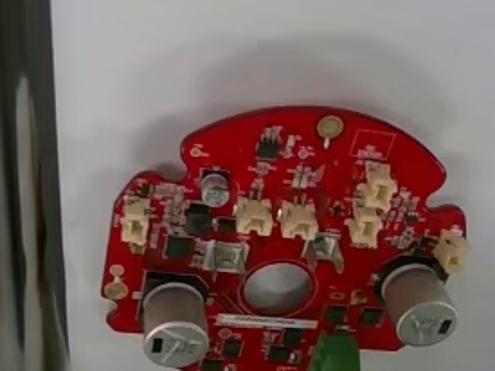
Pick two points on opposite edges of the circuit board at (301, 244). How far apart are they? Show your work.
Physical span ≈ 8.7 cm
Edges: (108, 244), (459, 244)
Span in the image = 459 - 108 = 351 px
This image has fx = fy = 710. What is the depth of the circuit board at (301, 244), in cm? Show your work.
Depth = focal length × physical span / span in the image = 710 × 8.7 / 351 = 17.6 cm
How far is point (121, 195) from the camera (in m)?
0.167
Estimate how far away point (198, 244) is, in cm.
17.4
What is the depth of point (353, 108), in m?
0.177
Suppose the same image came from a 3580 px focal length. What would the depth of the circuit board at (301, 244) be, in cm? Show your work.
Depth = focal length × physical span / span in the image = 3580 × 8.7 / 351 = 88.7 cm
